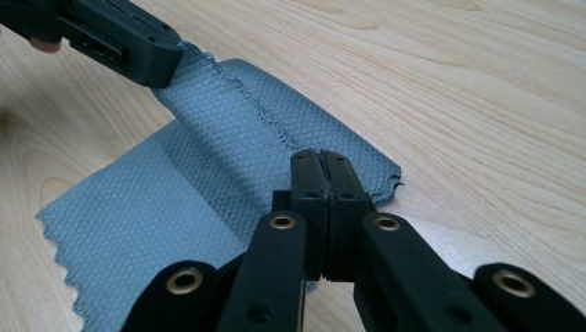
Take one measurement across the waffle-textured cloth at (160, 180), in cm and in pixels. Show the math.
Actual size ≈ 15.0 cm
Edges: (46, 235), (317, 106)
Apparent size = √((317 - 46)² + (235 - 106)²) = 300 px
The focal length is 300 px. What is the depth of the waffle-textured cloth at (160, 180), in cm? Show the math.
Depth = focal length · actual size / apparent size = 300 · 15.0 / 300 = 15.0 cm
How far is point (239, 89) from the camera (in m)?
0.132
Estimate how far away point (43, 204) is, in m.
0.162
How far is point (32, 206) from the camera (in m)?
0.161
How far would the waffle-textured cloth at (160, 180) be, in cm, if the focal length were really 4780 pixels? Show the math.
Depth = focal length · actual size / apparent size = 4780 · 15.0 / 300 = 239.0 cm
